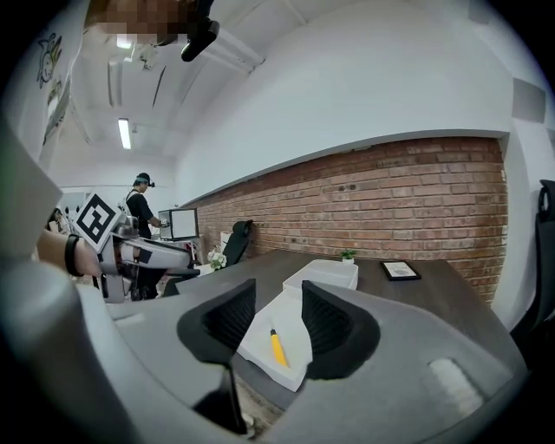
Prompt: Estimate the camera's range to the point at x=269, y=277.
A: 135.5 centimetres B: 297.9 centimetres C: 655.1 centimetres D: 61.6 centimetres
Response: D: 61.6 centimetres

Prompt: Straight-line distance, the point at x=186, y=152 to the point at x=383, y=195?
A: 206.7 centimetres B: 367.8 centimetres
Response: B: 367.8 centimetres

Prompt: which one is more distant the point at x=292, y=114 or the point at x=383, y=195
A: the point at x=383, y=195 B: the point at x=292, y=114
Response: B: the point at x=292, y=114

Prompt: Tell me the distance between the camera and the point at x=398, y=227.
A: 56.4 centimetres B: 31.8 centimetres
Response: A: 56.4 centimetres

Prompt: What is the depth value of the point at x=352, y=133?
A: 37.7 centimetres B: 56.4 centimetres C: 25.1 centimetres
Response: B: 56.4 centimetres

